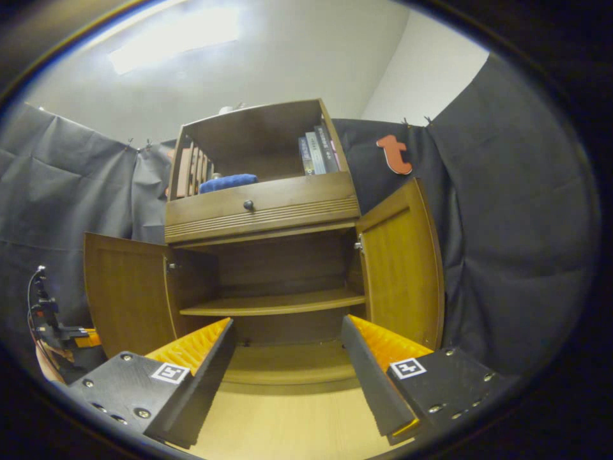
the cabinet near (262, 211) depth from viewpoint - 50 cm
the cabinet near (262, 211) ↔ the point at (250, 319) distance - 63 cm
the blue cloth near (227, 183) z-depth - 55 cm
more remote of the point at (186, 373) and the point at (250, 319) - the point at (250, 319)
